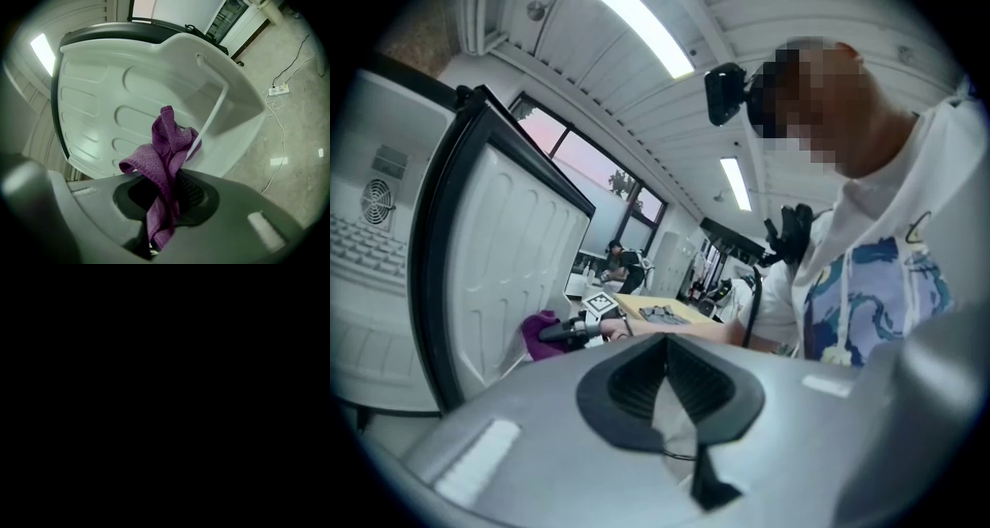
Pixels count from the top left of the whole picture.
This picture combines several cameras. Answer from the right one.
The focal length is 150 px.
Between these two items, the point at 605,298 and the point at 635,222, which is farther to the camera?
the point at 635,222

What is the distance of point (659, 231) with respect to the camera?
327.3cm

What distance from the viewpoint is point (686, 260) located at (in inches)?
131.10

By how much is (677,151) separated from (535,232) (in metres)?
2.262

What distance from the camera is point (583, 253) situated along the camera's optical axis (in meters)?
2.376

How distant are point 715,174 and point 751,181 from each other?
1.694 ft

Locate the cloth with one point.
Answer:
(541, 349)

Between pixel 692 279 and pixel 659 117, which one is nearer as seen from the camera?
pixel 659 117

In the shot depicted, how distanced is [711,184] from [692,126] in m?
1.137

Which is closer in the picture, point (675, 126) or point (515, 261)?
point (515, 261)

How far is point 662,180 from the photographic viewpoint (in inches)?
101.28

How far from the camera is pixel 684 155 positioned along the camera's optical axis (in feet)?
6.362

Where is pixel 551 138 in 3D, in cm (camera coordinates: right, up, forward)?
(-140.9, 156.7, 148.0)

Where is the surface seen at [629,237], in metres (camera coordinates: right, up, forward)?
(-0.595, 0.407, 2.948)

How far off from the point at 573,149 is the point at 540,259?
2.343 metres

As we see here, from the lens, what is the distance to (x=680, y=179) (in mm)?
2609

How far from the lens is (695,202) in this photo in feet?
10.840

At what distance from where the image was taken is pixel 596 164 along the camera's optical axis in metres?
2.070
